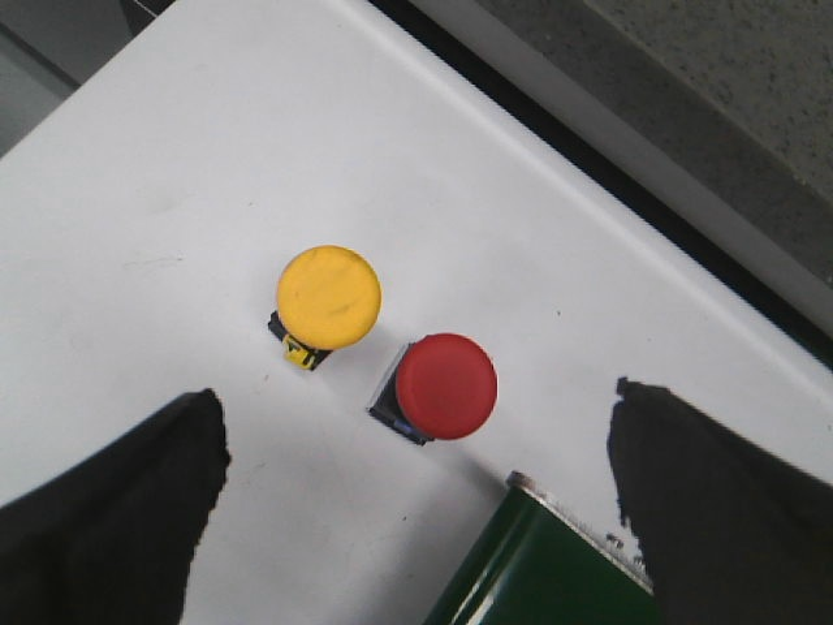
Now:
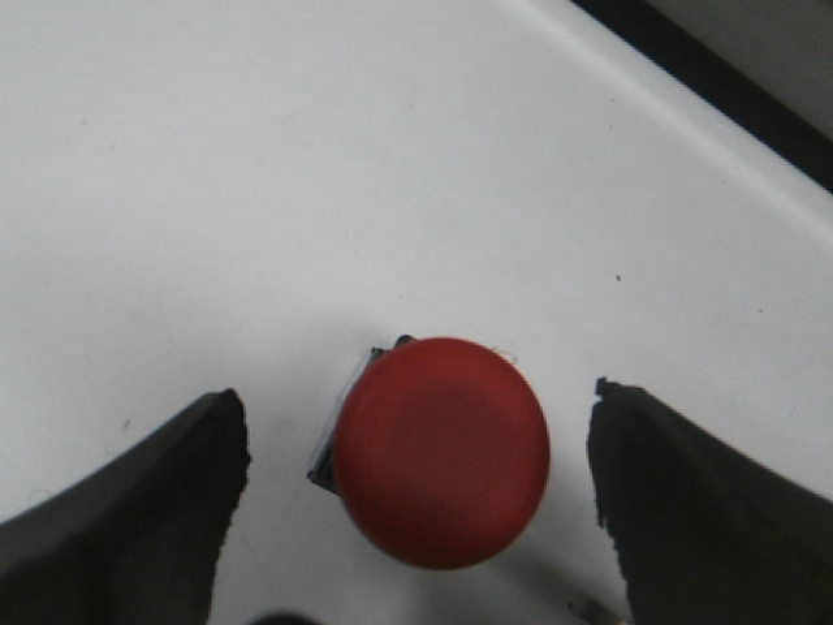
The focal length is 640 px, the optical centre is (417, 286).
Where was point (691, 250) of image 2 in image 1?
[608, 301]
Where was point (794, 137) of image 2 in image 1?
[680, 233]
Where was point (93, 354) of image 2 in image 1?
[251, 340]
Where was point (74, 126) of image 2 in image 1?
[246, 209]
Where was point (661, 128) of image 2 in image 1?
[594, 223]
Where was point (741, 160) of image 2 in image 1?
[644, 246]
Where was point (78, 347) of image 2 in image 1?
[244, 335]
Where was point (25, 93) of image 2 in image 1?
[219, 188]
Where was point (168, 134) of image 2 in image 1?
[297, 216]
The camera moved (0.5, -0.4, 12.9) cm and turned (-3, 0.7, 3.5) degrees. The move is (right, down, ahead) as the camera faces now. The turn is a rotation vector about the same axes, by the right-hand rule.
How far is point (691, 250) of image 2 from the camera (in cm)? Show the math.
Match in image 1: (608, 301)
Lens distortion: small
With the camera's turn undone = (608, 301) rotated by (3, -0.7, -3.5) degrees = (599, 256)
Parallax in x = 599 - 691 = -92 px
Pixels from centre = 599 - 417 = 182 px
Depth = (focal length · move right - pixels from centre · move ahead) / parallax = (640 · 0.5 - 182 · 12.9) / (-92) = (320 - 2347.8) / (-92) = -2027.8 / (-92) = 22.0 cm
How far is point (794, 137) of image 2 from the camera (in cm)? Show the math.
Match in image 1: (680, 233)
Lens distortion: small
With the camera's turn undone = (680, 233) rotated by (3, -0.7, -3.5) degrees = (668, 184)
Parallax in x = 668 - 794 = -126 px
Pixels from centre = 668 - 417 = 251 px
Depth = (focal length · move right - pixels from centre · move ahead) / parallax = (640 · 0.5 - 251 · 12.9) / (-126) = (320 - 3237.9) / (-126) = -2917.9 / (-126) = 23.2 cm
